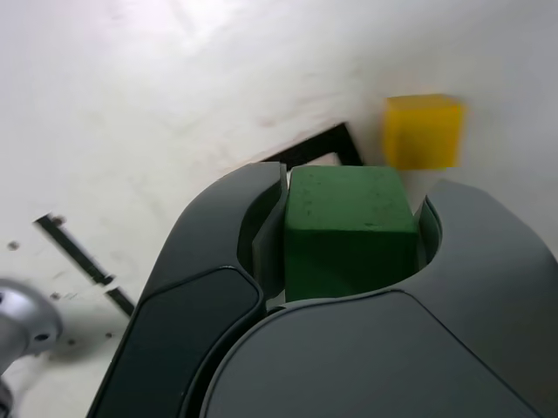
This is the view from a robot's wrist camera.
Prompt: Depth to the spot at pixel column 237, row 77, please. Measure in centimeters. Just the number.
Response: 23.4

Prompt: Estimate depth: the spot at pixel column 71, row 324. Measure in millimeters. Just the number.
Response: 376

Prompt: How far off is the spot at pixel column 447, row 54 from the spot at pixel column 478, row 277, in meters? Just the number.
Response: 0.200

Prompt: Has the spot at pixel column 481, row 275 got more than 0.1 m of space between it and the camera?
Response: No.

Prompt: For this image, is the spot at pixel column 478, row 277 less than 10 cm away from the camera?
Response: Yes.

